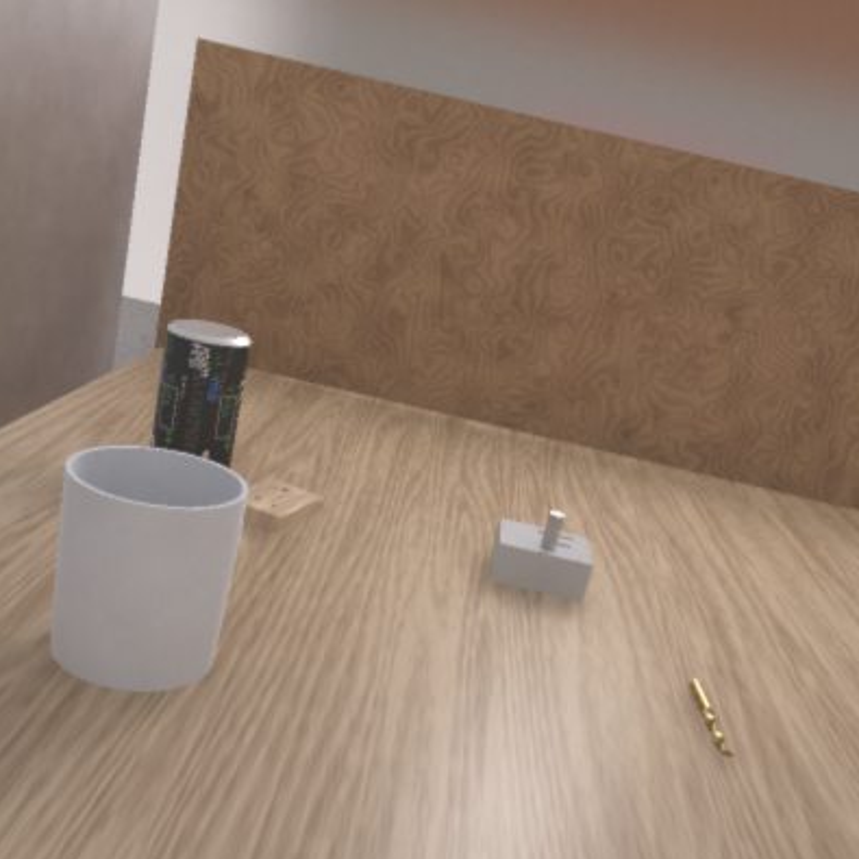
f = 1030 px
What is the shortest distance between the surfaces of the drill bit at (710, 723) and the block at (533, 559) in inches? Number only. 5.0
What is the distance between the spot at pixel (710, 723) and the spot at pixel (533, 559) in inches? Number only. 7.7
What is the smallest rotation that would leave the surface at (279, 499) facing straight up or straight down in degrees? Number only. 0
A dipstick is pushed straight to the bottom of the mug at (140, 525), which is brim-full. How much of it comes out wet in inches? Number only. 3.9
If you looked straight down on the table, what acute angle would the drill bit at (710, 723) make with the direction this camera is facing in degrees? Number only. 2
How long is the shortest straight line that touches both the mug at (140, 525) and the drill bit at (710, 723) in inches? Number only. 11.5
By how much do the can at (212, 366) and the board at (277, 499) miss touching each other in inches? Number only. 1.3
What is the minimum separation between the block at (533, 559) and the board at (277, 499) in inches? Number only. 5.5
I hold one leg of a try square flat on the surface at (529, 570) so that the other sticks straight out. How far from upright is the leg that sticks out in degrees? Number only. 90
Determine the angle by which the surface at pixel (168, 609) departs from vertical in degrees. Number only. 2
